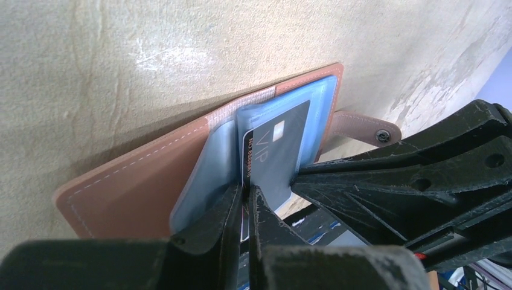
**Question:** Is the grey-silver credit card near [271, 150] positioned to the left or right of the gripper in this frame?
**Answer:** Right.

